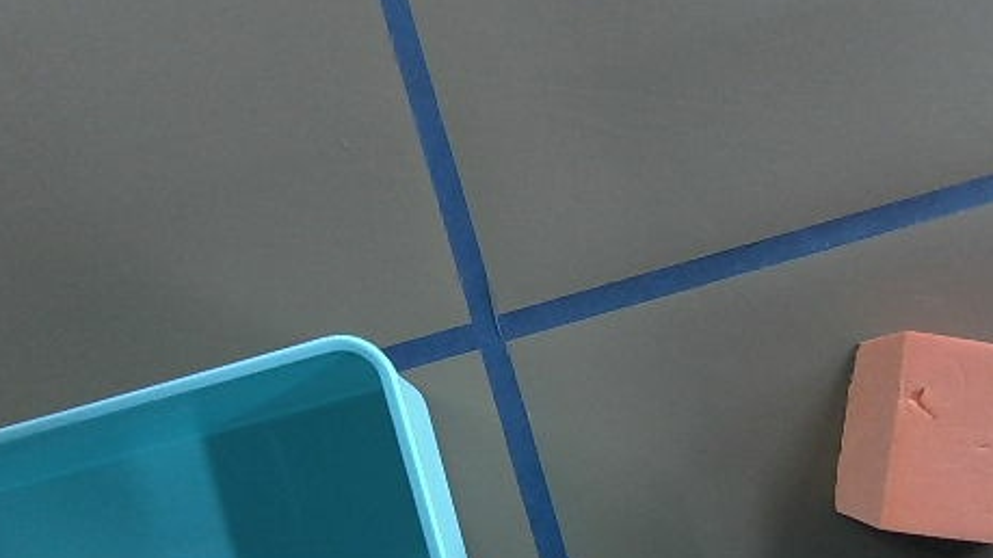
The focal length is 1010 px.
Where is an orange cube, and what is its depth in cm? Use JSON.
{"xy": [970, 435], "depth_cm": 30.6}
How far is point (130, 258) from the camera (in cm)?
36.8
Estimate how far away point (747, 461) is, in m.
0.365
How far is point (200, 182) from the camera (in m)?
0.368
